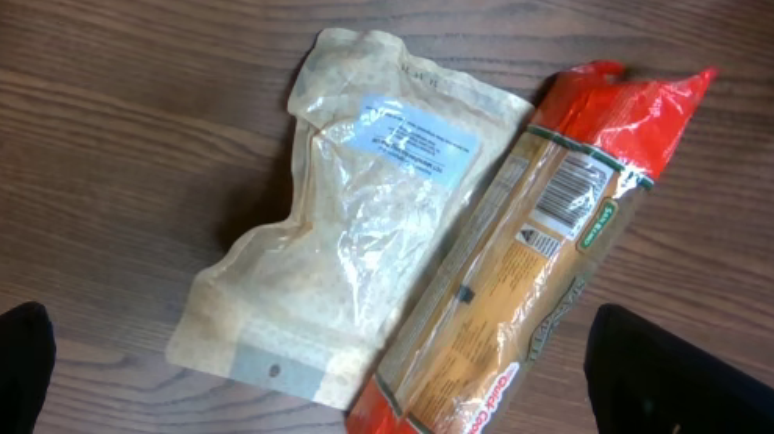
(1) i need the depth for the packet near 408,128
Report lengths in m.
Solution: 0.286 metres.
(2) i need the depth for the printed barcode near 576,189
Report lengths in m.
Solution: 0.270 metres.
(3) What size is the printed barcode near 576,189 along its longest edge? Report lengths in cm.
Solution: 4.2 centimetres.
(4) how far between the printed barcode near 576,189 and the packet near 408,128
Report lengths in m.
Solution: 0.094 metres.
